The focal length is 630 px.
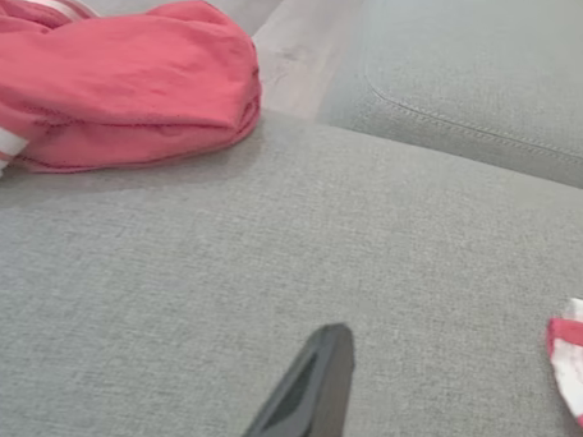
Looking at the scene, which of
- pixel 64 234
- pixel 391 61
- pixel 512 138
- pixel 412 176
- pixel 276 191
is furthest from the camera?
pixel 391 61

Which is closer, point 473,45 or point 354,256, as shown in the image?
point 354,256

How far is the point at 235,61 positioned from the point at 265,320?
0.173m

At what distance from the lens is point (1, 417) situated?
0.216 m

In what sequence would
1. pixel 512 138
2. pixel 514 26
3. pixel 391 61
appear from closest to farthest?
pixel 512 138 → pixel 391 61 → pixel 514 26

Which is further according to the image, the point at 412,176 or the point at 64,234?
the point at 412,176

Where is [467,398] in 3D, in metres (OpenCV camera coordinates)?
(0.066, 0.069, 0.230)

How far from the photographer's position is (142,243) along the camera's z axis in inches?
11.53

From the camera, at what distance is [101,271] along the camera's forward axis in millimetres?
277

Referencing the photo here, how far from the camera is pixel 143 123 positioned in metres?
0.333

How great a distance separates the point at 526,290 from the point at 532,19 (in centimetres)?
65.8

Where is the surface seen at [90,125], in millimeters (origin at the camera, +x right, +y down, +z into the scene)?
(-89, -42, 330)

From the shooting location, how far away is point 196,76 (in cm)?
36.3

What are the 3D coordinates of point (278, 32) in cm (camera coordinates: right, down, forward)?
(-2.4, -47.2, 171.9)

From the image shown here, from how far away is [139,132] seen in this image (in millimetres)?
335

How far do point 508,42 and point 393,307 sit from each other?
55.4 centimetres

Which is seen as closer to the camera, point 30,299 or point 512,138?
point 30,299

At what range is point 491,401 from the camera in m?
0.230

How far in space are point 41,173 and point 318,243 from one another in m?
0.132

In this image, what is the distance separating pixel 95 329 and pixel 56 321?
0.045 ft

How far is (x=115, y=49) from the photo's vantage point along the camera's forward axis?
0.365 meters

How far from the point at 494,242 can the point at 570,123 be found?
0.340m

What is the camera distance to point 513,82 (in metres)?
0.637
